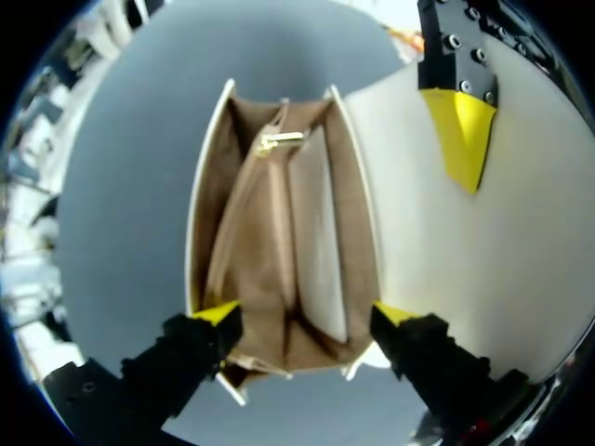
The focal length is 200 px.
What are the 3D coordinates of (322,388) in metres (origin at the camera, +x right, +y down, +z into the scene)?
(0.022, 0.219, 0.209)

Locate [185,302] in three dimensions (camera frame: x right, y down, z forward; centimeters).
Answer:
(-12.6, 7.5, 17.0)

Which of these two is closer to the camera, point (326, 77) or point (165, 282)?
point (165, 282)

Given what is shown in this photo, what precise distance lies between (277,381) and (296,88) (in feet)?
1.281

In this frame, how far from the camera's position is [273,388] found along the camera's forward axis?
19.0 cm

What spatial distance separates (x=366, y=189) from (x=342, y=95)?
0.232 m

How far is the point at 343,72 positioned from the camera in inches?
10.17

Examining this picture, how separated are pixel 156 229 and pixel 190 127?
0.123 m

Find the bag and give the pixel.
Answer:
(280, 233)

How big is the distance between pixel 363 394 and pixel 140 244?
0.377 m

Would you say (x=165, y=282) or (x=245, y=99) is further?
(x=245, y=99)

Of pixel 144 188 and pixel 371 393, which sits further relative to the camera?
pixel 371 393

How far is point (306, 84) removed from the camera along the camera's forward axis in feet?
0.766

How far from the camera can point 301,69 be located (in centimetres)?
23.4

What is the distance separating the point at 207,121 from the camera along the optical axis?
0.620 feet

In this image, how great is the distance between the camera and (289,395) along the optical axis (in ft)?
0.639

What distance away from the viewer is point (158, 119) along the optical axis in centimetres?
16.7

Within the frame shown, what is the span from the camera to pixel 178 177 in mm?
177
